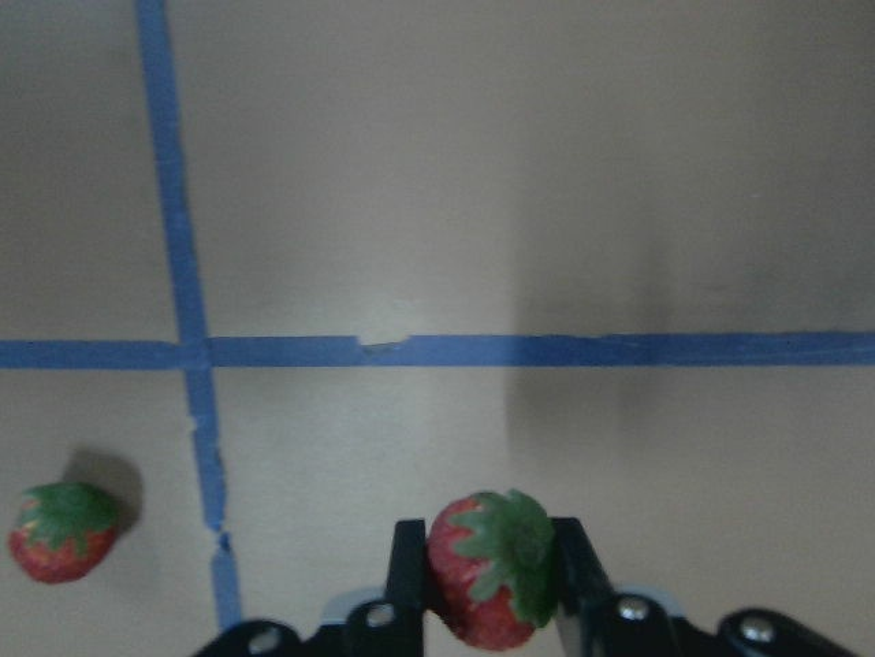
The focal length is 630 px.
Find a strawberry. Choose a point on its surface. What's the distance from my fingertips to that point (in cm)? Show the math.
Where the fingertips would meet: at (487, 559), depth ≈ 16.0 cm
Strawberry: at (490, 550), depth ≈ 13.1 cm
Ahead = object depth − fingertip depth = 13.1 − 16.0 = -2.9 cm
Right of the fingertips ≈ -0.2 cm
Down from the fingertips ≈ -1.2 cm
Total distance = √(ahead² + right² + down²) = √((-2.9)² + (-0.2)² + (-1.2)²) = 3.1 cm
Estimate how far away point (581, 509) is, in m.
0.201
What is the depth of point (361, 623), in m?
0.110
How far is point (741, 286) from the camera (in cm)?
18.2
